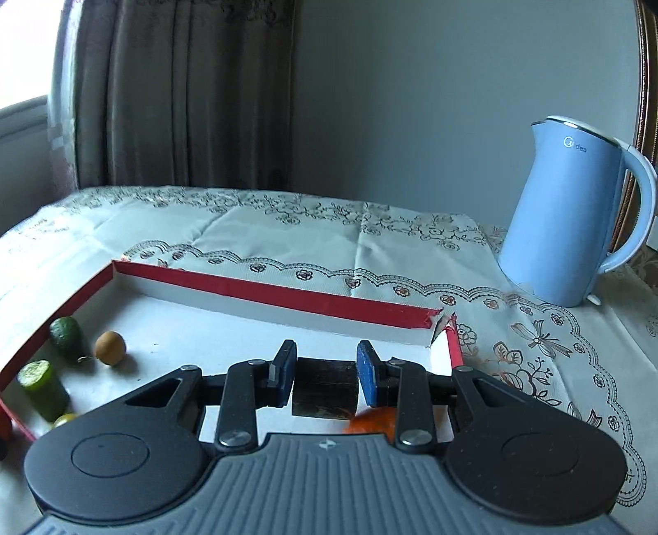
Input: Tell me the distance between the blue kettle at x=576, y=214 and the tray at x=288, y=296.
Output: 336 millimeters
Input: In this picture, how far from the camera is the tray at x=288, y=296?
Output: 242 millimeters
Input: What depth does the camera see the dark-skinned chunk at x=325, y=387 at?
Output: 126 millimeters
